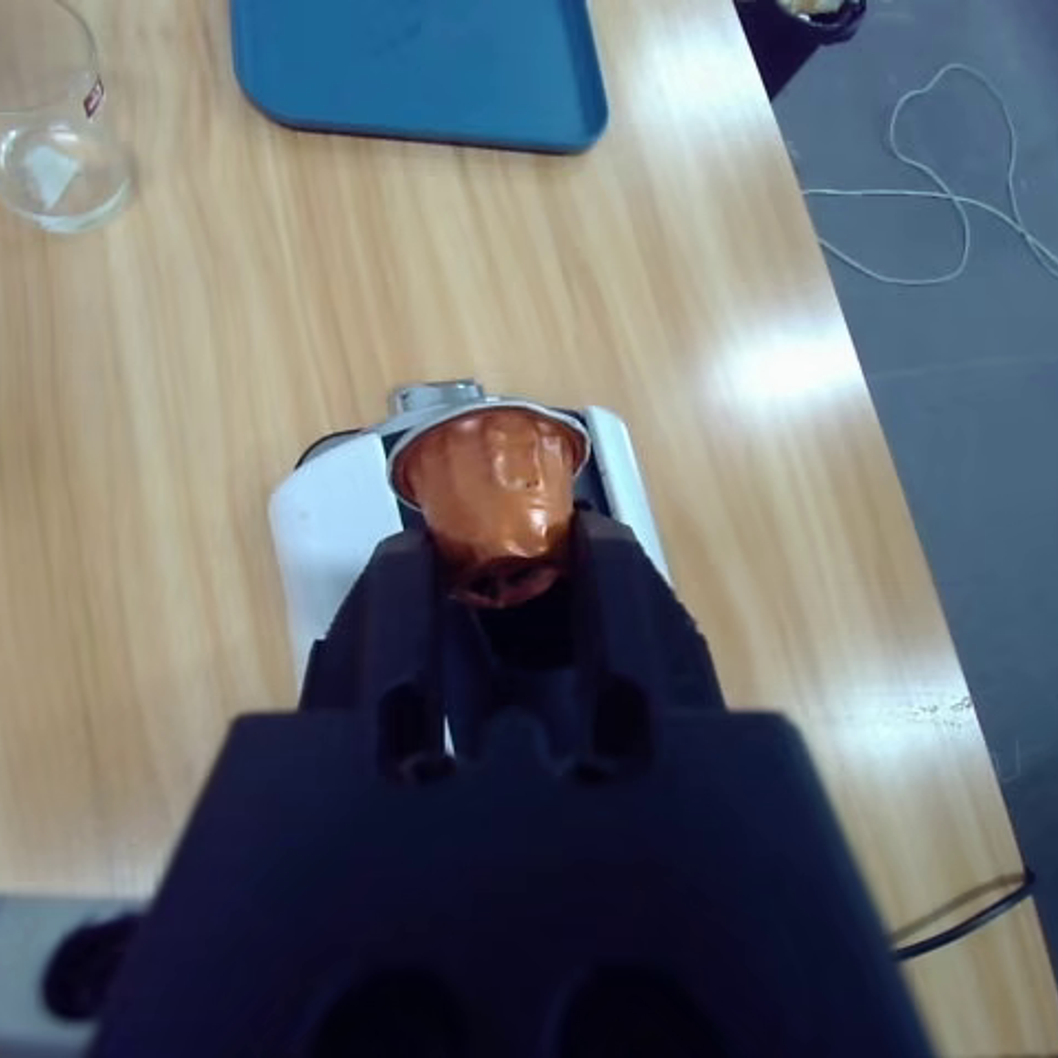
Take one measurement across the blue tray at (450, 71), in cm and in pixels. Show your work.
Real span ≈ 24.1 cm
Opposite edges: (239, 76), (600, 76)
Span in the image = 600 − 239 = 361 px
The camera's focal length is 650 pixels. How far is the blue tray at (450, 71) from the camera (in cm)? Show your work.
Distance = focal length × real span / span in the image = 650 × 24.1 / 361 = 43.4 cm
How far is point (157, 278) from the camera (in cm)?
35.5
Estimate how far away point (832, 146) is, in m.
1.61
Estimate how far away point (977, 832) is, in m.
0.43
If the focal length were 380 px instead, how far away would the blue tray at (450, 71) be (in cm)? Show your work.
Distance = focal length × real span / span in the image = 380 × 24.1 / 361 = 25.4 cm
